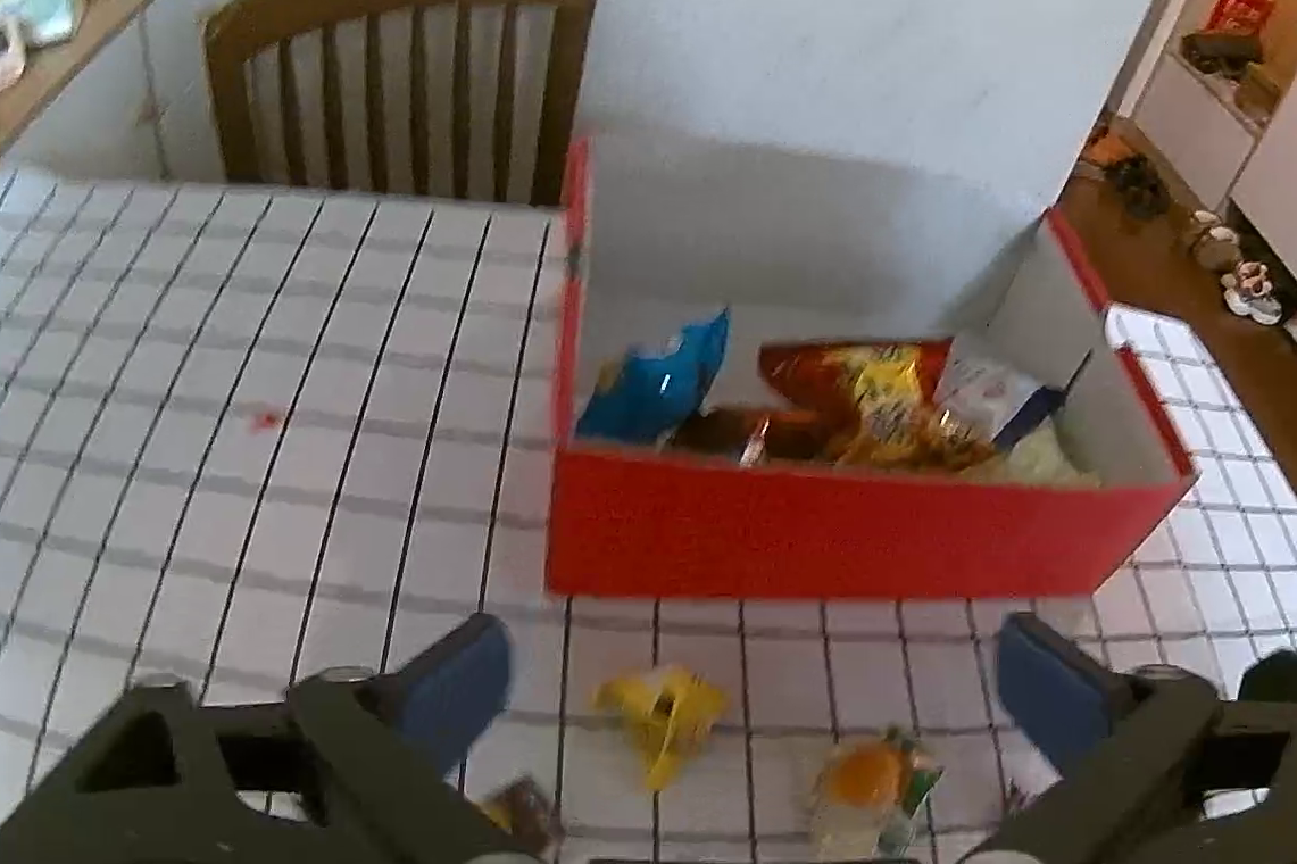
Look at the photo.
Does the yellow packet measure wider than 3 cm? Return a boolean. True
Toward which side of the frame must the red box at 841,534 be moved to get to the brown snack? Say left or right. Left.
On the screen, to get to the yellow packet, which vertical direction does the red box at 841,534 need to take? Down.
